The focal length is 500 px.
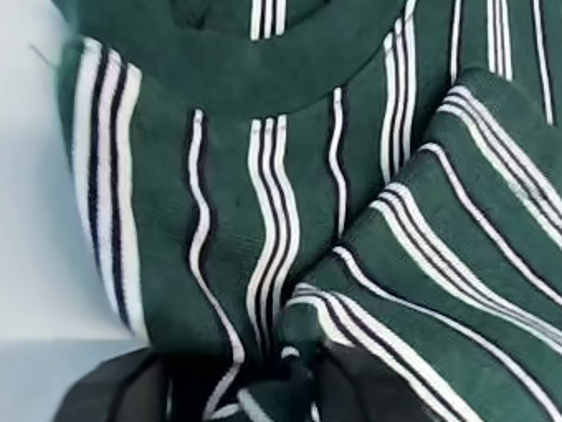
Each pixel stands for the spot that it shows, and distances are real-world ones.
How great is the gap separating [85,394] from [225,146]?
0.211 ft

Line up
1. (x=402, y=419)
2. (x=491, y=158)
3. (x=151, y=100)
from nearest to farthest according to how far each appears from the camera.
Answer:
(x=402, y=419)
(x=151, y=100)
(x=491, y=158)

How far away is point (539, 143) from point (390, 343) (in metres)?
0.080

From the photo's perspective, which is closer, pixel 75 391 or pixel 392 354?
pixel 75 391

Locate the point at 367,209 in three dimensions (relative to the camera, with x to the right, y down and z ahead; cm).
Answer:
(2.2, 0.0, 13.0)

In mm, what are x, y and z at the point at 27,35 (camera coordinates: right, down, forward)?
(-56, -38, 115)

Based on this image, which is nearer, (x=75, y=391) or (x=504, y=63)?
(x=75, y=391)

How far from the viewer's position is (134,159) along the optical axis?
10.0cm

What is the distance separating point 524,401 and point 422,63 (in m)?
0.099

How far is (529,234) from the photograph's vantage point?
14.5cm

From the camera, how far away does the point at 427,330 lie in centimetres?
12.0

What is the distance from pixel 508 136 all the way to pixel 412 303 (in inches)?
2.26

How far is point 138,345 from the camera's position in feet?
0.310

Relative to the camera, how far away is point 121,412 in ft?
0.219

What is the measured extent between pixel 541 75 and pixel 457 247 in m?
0.091

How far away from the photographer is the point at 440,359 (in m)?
0.115

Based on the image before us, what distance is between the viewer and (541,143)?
0.500 feet

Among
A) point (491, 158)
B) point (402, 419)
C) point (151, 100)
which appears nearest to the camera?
point (402, 419)

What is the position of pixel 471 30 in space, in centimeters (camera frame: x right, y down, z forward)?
(6.1, -5.7, 17.5)

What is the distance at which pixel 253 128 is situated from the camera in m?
0.124

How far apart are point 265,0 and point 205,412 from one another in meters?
0.102

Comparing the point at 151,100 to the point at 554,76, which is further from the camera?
the point at 554,76

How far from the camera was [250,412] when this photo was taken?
8.6 centimetres
